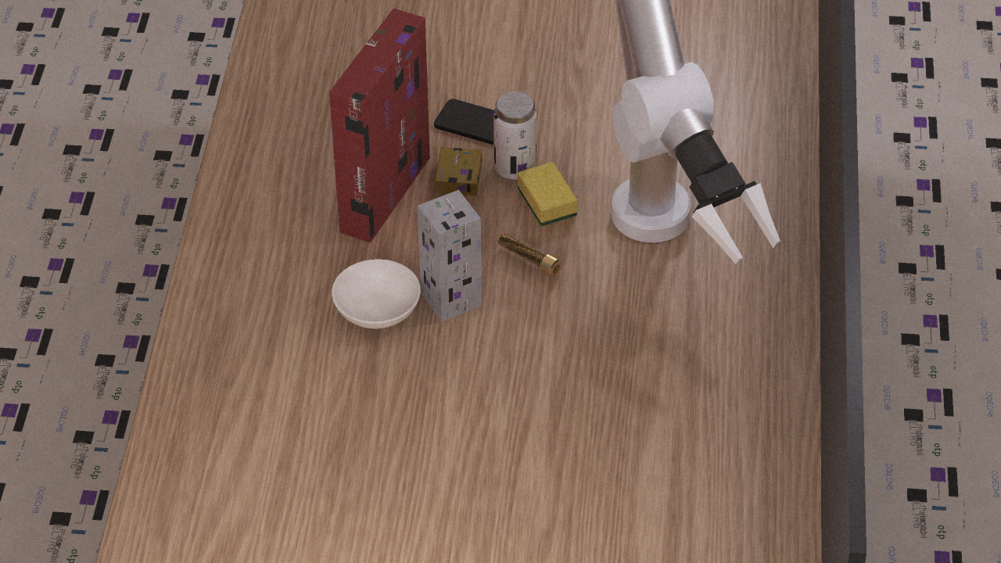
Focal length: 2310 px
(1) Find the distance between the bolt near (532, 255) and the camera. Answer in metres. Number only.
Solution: 3.47
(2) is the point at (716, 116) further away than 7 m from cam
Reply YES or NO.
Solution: NO
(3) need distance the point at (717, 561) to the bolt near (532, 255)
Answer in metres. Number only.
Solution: 0.60
